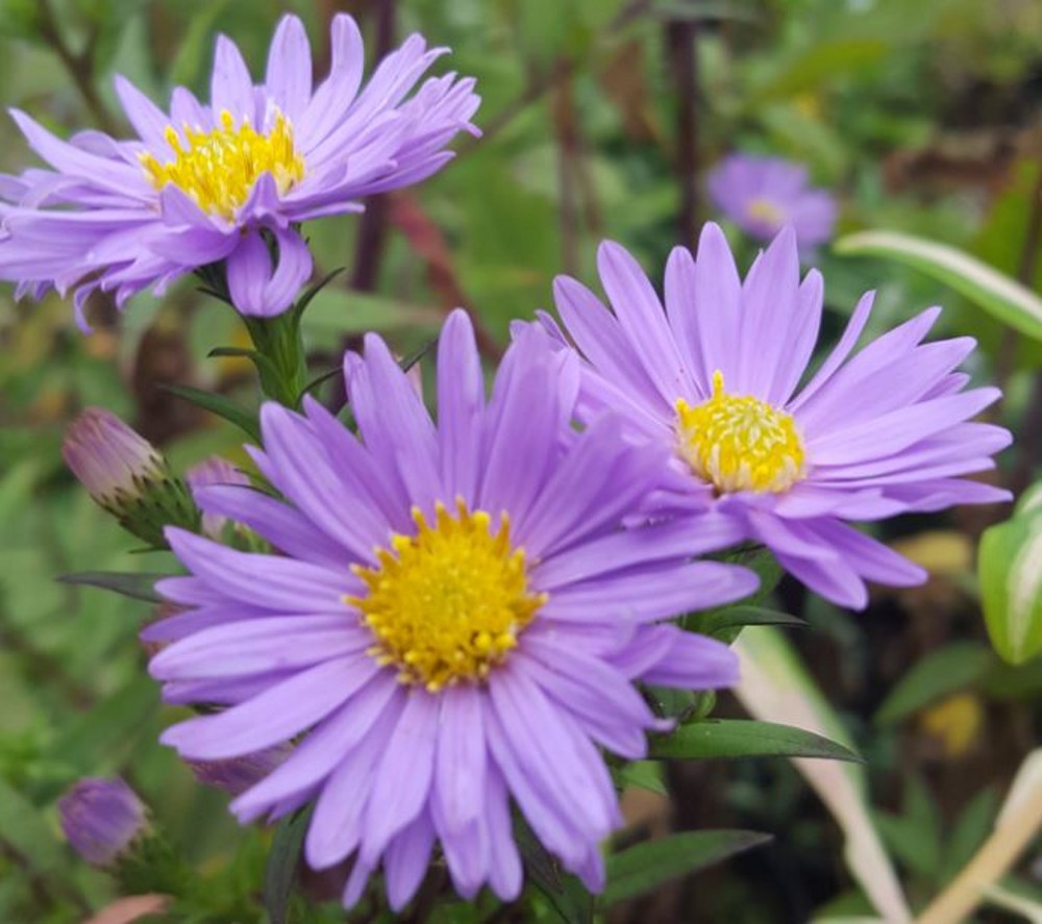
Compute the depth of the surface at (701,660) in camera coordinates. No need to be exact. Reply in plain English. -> The camera sees the surface at (701,660) at a depth of 11 cm.
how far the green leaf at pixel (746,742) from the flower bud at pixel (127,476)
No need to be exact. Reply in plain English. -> The estimated distance from the flower bud at pixel (127,476) to the green leaf at pixel (746,742) is 5 cm.
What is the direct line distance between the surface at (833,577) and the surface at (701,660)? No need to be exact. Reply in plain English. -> The surface at (701,660) lies at a distance from the surface at (833,577) of about 1 cm.
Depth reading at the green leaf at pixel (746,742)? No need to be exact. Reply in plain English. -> The distance between the lens and the green leaf at pixel (746,742) is 12 cm.
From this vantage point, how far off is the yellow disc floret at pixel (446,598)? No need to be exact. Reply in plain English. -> From the look of it, the yellow disc floret at pixel (446,598) is 12 cm from the camera.
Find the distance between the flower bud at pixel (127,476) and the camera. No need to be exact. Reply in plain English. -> The distance between the lens and the flower bud at pixel (127,476) is 13 cm.
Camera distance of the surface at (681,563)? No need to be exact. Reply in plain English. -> From the look of it, the surface at (681,563) is 11 cm from the camera.
